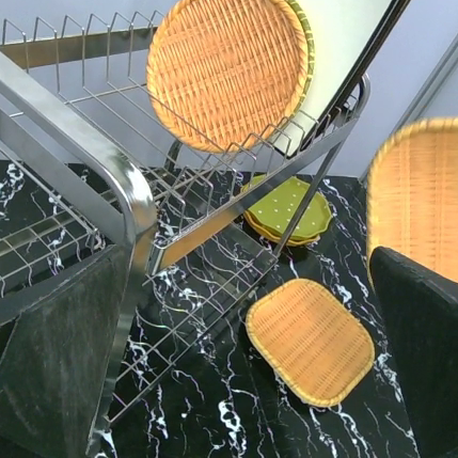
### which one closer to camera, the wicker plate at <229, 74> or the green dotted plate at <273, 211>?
the wicker plate

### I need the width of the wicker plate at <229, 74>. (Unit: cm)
17.6 cm

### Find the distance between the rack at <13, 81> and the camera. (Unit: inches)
9.8 in

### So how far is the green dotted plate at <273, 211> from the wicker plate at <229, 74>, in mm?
465 mm

